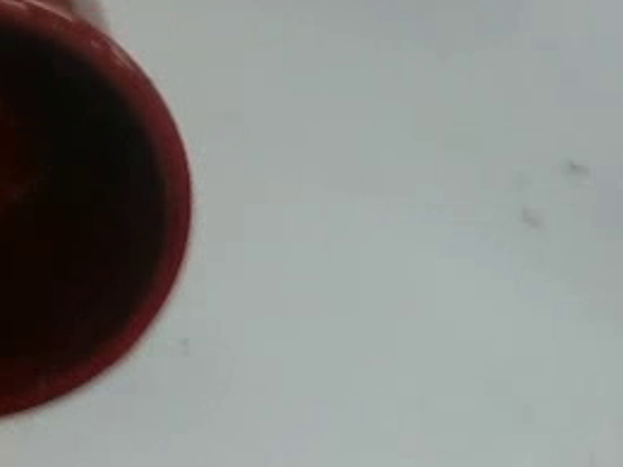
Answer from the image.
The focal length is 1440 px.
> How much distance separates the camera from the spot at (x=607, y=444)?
approx. 0.595 meters
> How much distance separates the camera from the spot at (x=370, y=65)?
approx. 0.672 meters
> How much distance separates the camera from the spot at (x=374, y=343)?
approx. 0.592 meters
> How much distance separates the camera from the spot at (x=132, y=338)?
approx. 0.315 meters
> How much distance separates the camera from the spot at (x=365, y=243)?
approx. 0.618 meters
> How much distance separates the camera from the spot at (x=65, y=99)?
approx. 0.357 meters
